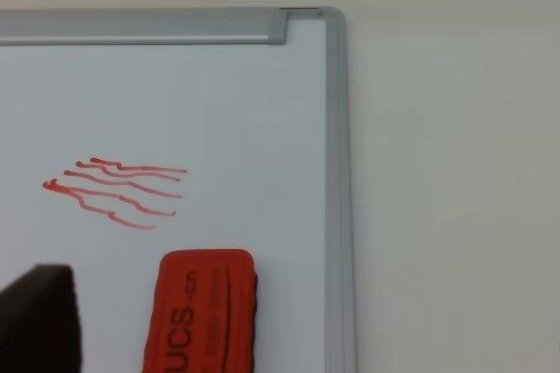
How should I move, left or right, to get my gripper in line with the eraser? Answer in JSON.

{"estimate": "left"}

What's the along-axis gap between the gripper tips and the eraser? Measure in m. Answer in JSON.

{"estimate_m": 0.200}

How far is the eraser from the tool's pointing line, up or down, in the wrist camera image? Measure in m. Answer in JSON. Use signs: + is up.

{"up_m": -0.165}

